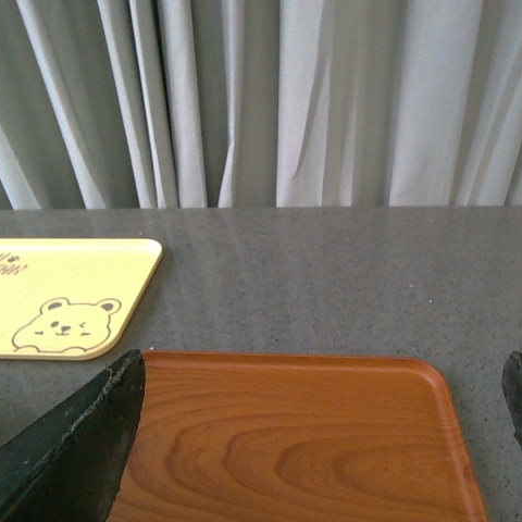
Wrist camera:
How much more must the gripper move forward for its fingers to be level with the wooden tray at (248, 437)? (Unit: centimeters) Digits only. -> 16
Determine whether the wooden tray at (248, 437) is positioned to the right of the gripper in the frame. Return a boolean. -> false
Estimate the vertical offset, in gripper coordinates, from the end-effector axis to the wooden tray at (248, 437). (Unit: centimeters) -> 23 down
